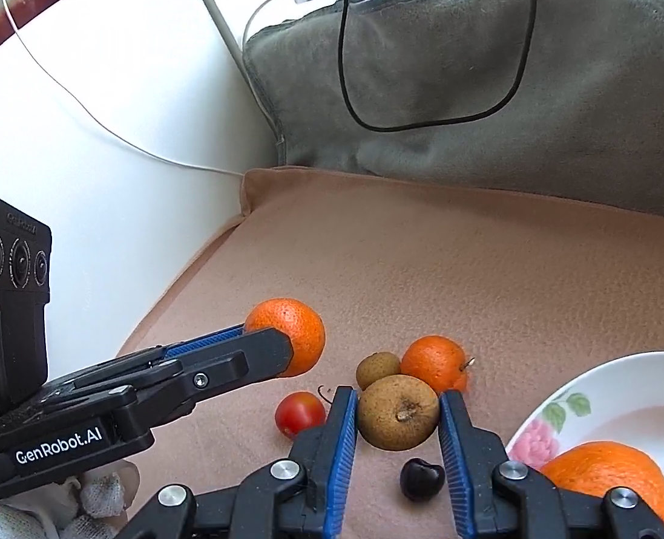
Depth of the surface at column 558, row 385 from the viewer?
I'd estimate 17.4 cm.
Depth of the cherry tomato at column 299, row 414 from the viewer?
I'd estimate 21.5 cm.
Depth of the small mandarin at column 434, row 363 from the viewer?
I'd estimate 18.5 cm.
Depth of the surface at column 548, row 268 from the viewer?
I'd estimate 22.8 cm.
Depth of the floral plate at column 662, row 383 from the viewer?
I'd estimate 12.2 cm.
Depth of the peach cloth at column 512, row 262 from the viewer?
I'd estimate 24.7 cm.
